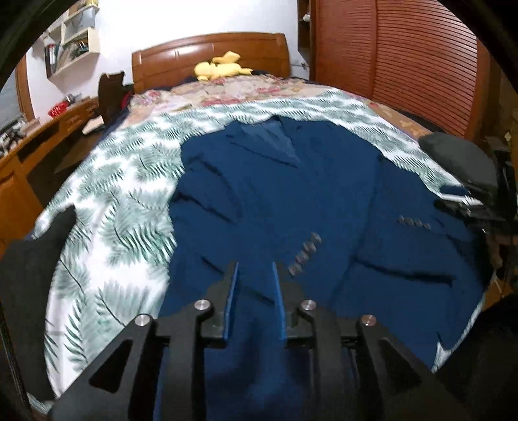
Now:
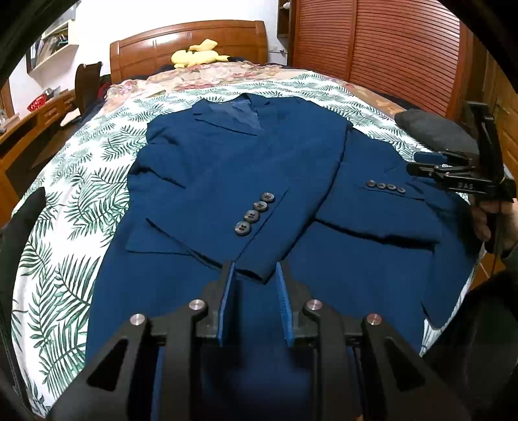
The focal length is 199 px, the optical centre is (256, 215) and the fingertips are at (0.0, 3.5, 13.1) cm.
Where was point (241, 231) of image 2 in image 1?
[294, 273]
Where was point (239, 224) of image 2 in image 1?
[292, 265]
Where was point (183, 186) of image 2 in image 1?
[228, 219]
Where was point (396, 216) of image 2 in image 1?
[422, 254]
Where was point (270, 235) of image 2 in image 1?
[320, 276]
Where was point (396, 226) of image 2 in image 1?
[422, 263]
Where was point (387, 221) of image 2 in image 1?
[414, 257]
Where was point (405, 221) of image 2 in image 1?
[429, 259]
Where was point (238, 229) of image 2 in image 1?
[292, 271]
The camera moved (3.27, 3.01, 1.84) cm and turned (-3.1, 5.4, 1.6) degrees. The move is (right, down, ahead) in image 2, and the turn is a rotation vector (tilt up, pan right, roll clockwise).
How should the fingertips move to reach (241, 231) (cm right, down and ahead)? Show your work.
Same point in image 1: (294, 273)
Lens distortion: small
Corrected for the turn = (294, 273) rotated by (3.1, -5.4, -1.6) degrees = (276, 260)
Shift in x = 276 - 241 = 35 px
Pixels from centre = 276 - 256 = 20 px
Depth = (focal length * move right - pixels from centre * move ahead) / shift = (199 * 3.27 - 20 * 1.84) / 35 = (650.73 - 36.8) / 35 = 613.93 / 35 = 17.5 cm
Right of the camera = (x - centre x) * depth / focal length = (241 - 256) * 17.5 / 199 = -1.3 cm
Down from the camera = (y - centre y) * depth / focal length = (231 - 215) * 17.5 / 199 = 1.4 cm
From the fingertips = (right, down, depth) - fingertips = (-1.3, 1.4, 17.5) - (0.0, 3.5, 13.1) = (-1.3, -2.1, 4.4) cm
Between the fingers? no
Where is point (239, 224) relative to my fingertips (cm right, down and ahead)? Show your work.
Same point in image 1: (292, 265)
Lens distortion: small
Corrected for the turn = (292, 265) rotated by (3.1, -5.4, -1.6) degrees = (274, 252)
Shift in x = 274 - 239 = 35 px
Pixels from centre = 274 - 256 = 18 px
Depth = (focal length * move right - pixels from centre * move ahead) / shift = (199 * 3.27 - 18 * 1.84) / 35 = (650.73 - 33.12) / 35 = 617.61 / 35 = 17.6 cm
Right of the camera = (x - centre x) * depth / focal length = (239 - 256) * 17.6 / 199 = -1.5 cm
Down from the camera = (y - centre y) * depth / focal length = (224 - 215) * 17.6 / 199 = 0.8 cm
From the fingertips = (right, down, depth) - fingertips = (-1.5, 0.8, 17.6) - (0.0, 3.5, 13.1) = (-1.5, -2.7, 4.5) cm
Between the fingers? no
